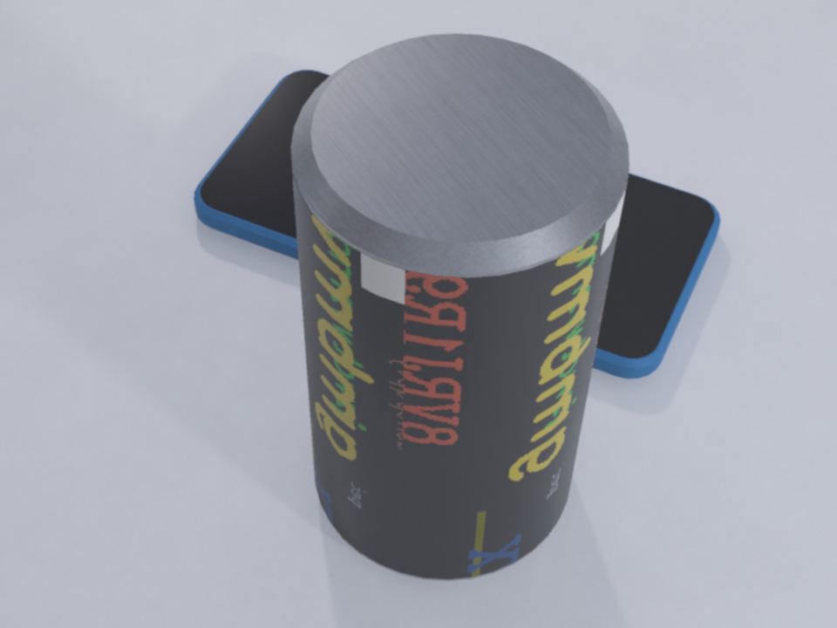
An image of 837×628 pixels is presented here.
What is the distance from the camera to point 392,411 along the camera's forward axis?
0.294 meters

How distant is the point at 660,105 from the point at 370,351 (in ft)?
0.693

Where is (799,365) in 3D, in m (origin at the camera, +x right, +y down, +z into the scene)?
(0.105, 0.014, 0.394)

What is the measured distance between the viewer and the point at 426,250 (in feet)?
0.843

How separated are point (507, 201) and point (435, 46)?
4.5 centimetres

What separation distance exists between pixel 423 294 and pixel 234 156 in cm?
18.2

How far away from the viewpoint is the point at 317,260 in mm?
276

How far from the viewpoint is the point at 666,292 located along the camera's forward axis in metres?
0.399

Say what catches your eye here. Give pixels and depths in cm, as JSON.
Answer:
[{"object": "can", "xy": [452, 294], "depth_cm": 26.1}]

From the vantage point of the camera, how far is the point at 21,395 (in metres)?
0.383

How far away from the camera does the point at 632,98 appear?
461 mm

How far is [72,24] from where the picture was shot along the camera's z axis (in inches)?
18.90

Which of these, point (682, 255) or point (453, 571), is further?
point (682, 255)

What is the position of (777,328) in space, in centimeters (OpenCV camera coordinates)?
(10.1, 0.4, 40.2)

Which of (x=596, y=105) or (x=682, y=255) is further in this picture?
(x=682, y=255)

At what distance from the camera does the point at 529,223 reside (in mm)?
259

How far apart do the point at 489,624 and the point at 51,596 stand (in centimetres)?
10.7
